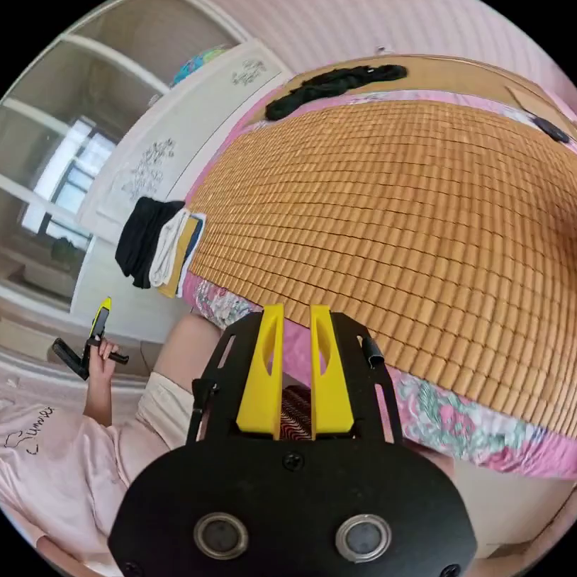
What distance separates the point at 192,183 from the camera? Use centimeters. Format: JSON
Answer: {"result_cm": 108.6}
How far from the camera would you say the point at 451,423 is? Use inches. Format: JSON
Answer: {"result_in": 7.8}
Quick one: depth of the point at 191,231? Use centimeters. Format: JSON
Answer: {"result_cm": 68.4}
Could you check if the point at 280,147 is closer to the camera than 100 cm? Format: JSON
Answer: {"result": true}
